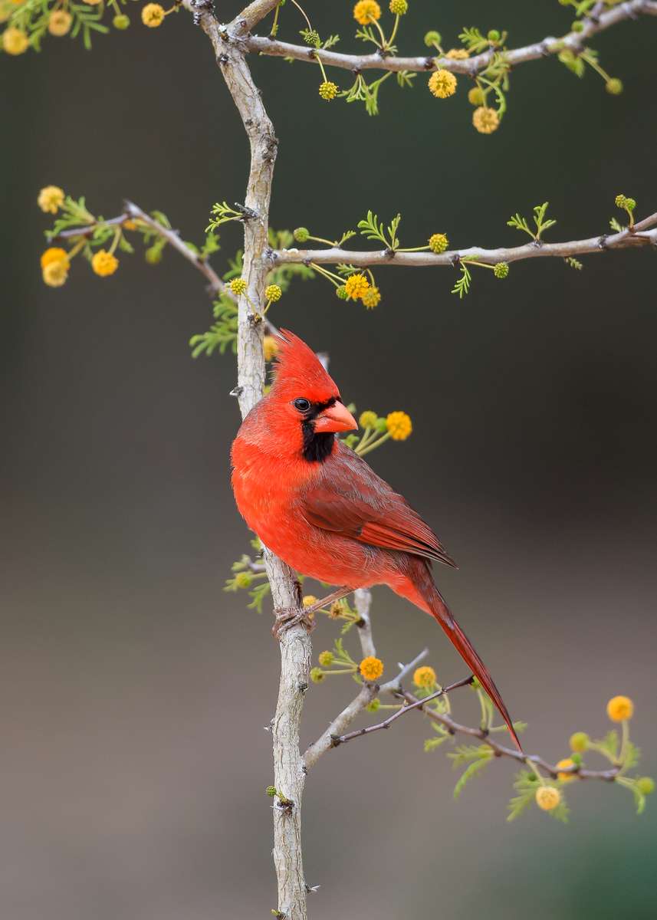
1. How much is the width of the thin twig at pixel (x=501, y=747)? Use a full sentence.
The physical width of the thin twig at pixel (x=501, y=747) comes out to 0.4 centimetres.
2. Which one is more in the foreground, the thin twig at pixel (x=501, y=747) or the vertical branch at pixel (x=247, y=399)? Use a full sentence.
The thin twig at pixel (x=501, y=747) and the vertical branch at pixel (x=247, y=399) differ in depth, and the closer of them is the thin twig.
